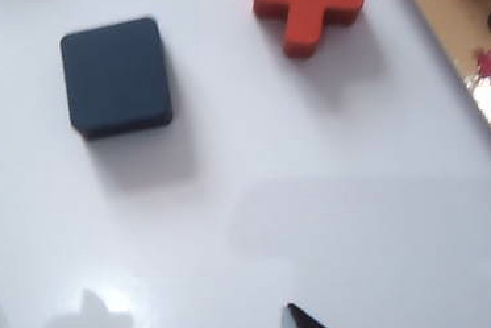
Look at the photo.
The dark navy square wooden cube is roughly 3.3 cm across.
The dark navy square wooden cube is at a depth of 19.5 cm.
